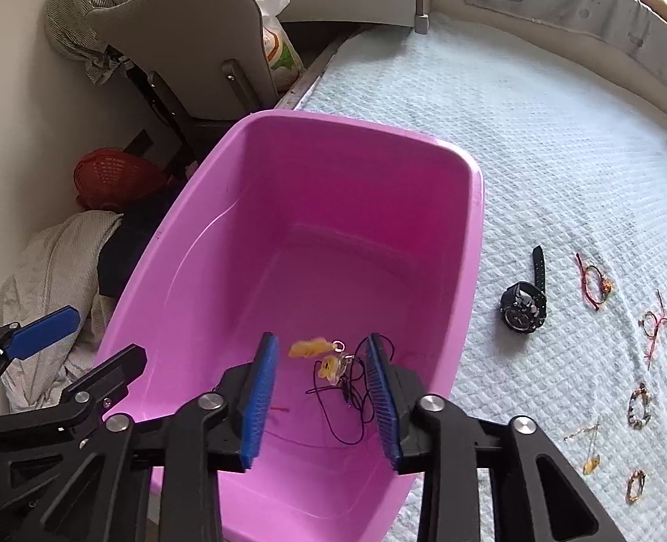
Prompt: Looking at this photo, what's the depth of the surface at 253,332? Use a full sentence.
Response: The surface at 253,332 is at a depth of 0.387 meters.

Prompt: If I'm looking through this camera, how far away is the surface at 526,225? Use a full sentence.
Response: The depth of the surface at 526,225 is 0.419 meters.

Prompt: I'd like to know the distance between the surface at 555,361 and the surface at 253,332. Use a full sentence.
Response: The segment joining the surface at 555,361 and the surface at 253,332 has a length of 0.415 meters.

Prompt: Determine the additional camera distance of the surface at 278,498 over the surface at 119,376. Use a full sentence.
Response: How much farther the surface at 278,498 is than the surface at 119,376 from the camera: 0.096 meters.

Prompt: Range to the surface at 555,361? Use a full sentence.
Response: The distance from the camera to the surface at 555,361 is 0.335 meters.

